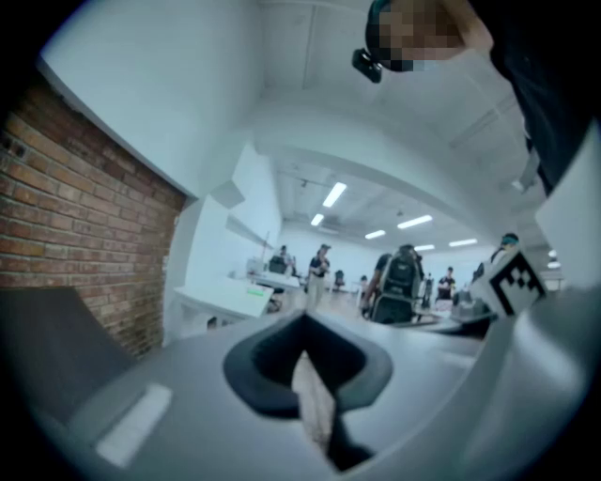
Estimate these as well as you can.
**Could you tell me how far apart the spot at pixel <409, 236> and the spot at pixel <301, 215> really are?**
14.0 feet

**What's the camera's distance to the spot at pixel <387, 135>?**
4.2 feet

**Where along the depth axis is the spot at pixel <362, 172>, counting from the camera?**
4.2 feet

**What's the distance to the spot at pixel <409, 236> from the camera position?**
15.4 feet

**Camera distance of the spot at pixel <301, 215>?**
17.1 feet

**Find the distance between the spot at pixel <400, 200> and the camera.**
10.1 feet

